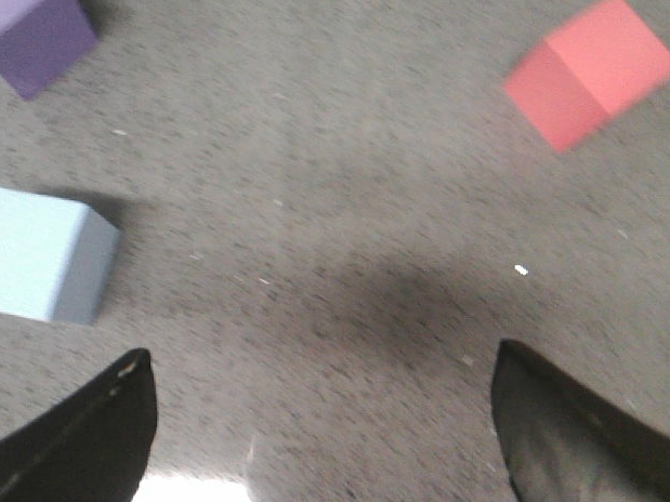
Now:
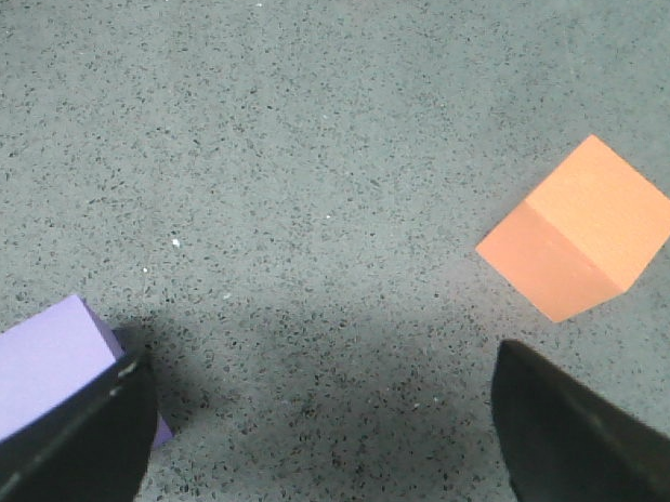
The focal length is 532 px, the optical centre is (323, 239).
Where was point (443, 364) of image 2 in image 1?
out of view
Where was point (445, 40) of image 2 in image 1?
[619, 256]
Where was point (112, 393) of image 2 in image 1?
on the gripper
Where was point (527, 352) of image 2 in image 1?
on the gripper
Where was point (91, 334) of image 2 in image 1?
out of view
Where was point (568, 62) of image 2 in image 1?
out of view
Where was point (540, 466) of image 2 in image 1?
on the gripper
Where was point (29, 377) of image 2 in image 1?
out of view
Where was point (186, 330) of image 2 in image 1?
out of view
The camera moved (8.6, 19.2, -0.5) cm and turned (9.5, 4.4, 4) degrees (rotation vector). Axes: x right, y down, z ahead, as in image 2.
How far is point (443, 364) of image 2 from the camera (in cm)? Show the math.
Match in image 1: out of view, so can't triangulate
Depth ≈ 27.8 cm
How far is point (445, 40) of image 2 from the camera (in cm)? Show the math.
Match in image 1: (619, 256)
Lens distortion: small
With the camera's turn undone = (619, 256) rotated by (-9.5, -4.4, -4) degrees = (575, 324)
Parallax in y = 324 − 40 = 284 px
Pixels from centre = 324 − 239 = 85 px
Depth = (focal length × move down − pixels from centre × move ahead) / parallax = (532 × 19.2 − 85 × (-0.5)) / 284 = (10214.4 − (-42.5)) / 284 = 10256.9 / 284 = 36.1 cm
